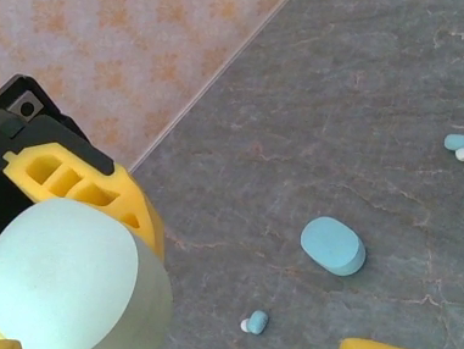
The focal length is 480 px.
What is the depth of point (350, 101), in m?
0.529
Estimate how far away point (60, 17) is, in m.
0.674
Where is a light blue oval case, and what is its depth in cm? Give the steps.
Position in the image: (333, 245)
Edge pixels: (306, 225), (362, 267)
Size in pixels = sqrt((362 - 306)**2 + (267 - 225)**2) = 70 px
Real size ~ 6.2 cm
Distance from the camera = focal length * real size / size in pixels = 480 * 6.2 / 70 = 42.5 cm
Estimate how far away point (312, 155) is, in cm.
52.2
